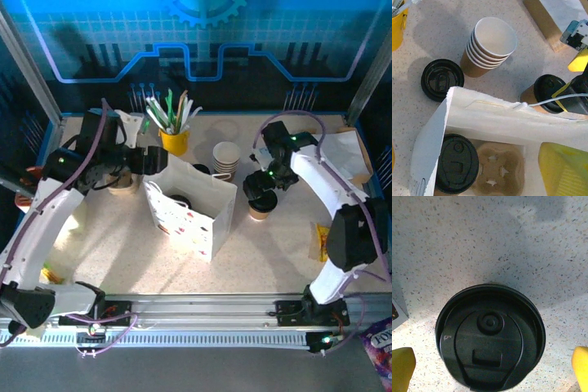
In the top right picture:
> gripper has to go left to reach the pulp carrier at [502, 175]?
No
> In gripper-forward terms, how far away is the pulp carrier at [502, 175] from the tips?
19.4 centimetres.
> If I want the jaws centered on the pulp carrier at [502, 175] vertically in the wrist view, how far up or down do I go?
Target offset 27.6 centimetres down.
